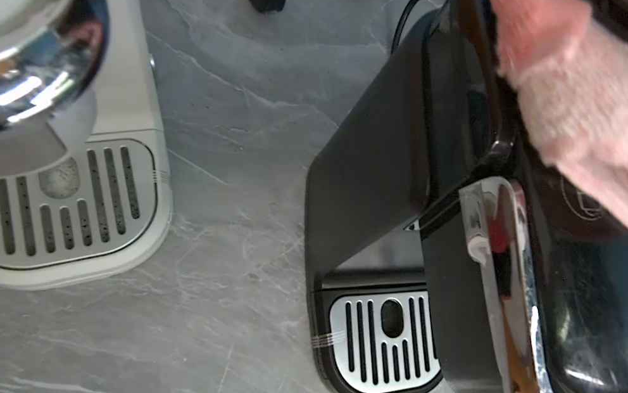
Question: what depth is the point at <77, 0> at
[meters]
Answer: 0.12 meters

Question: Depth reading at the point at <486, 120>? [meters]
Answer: 0.15 meters

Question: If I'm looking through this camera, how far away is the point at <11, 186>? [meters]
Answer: 0.31 meters

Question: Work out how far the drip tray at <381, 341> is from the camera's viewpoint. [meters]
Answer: 0.33 meters

